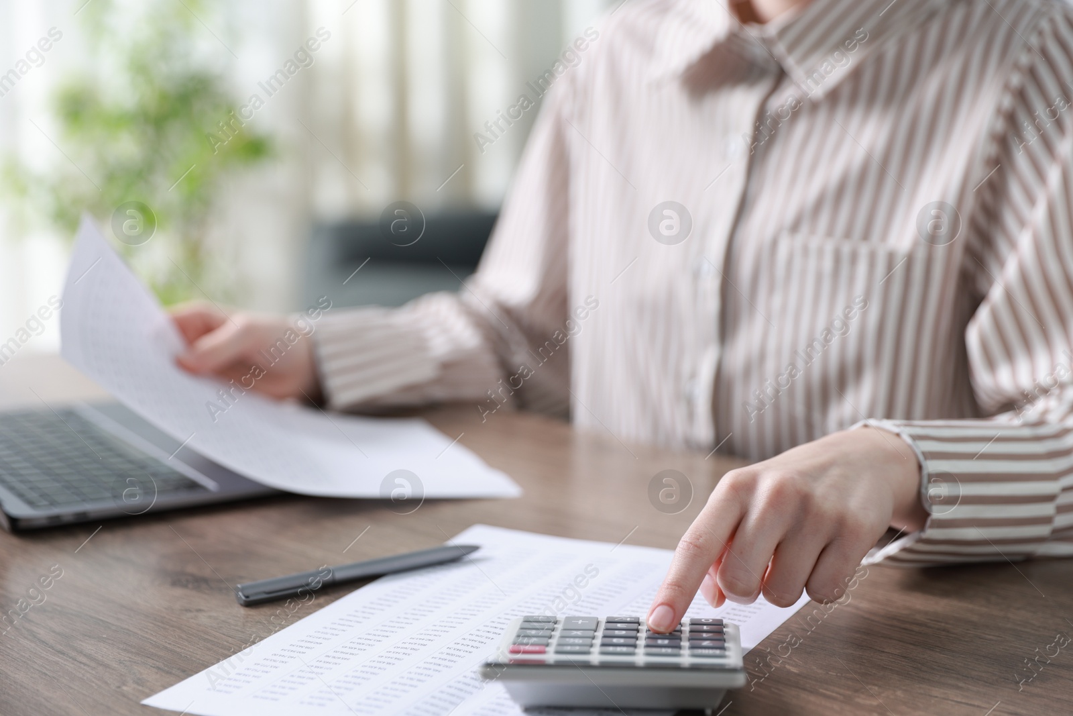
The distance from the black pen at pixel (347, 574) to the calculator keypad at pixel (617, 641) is 158 millimeters.
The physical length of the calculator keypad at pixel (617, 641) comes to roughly 83 millimeters.
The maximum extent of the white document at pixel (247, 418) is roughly 282 millimeters.
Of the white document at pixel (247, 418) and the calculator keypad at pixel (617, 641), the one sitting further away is the white document.
